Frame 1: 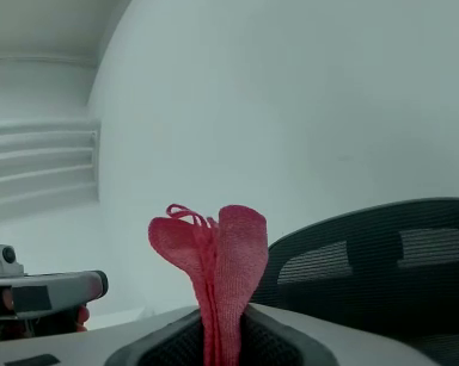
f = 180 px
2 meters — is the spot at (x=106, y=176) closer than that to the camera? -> yes
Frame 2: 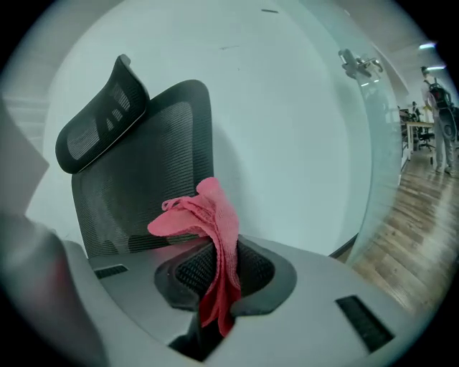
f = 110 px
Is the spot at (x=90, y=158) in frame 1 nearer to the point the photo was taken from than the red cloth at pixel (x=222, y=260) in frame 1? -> no
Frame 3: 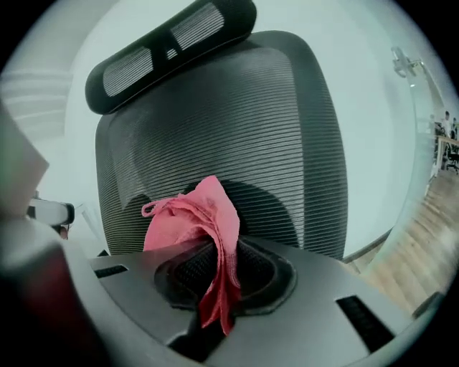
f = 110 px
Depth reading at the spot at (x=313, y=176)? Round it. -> The spot at (x=313, y=176) sits about 0.10 meters away.
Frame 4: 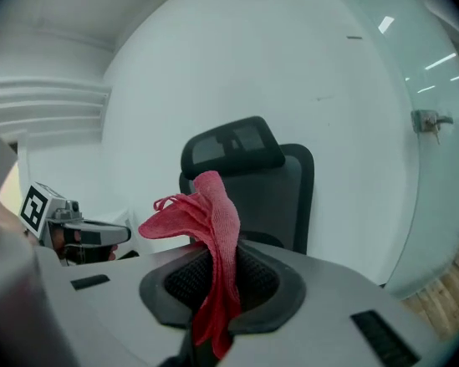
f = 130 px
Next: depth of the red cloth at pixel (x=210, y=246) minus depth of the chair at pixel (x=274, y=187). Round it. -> -0.31 meters.
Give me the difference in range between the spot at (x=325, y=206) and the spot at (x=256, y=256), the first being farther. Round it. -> Looks like 0.36 meters.
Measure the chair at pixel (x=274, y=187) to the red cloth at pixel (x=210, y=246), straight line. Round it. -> That's roughly 0.35 meters.
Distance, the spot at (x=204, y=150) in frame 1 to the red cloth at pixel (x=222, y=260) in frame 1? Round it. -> Close to 0.44 meters.
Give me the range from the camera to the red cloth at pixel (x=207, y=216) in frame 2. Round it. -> Roughly 0.10 meters from the viewpoint.
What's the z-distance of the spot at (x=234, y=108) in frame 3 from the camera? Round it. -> Its depth is about 0.12 meters.
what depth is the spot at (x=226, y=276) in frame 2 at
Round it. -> It's roughly 0.08 meters from the lens.
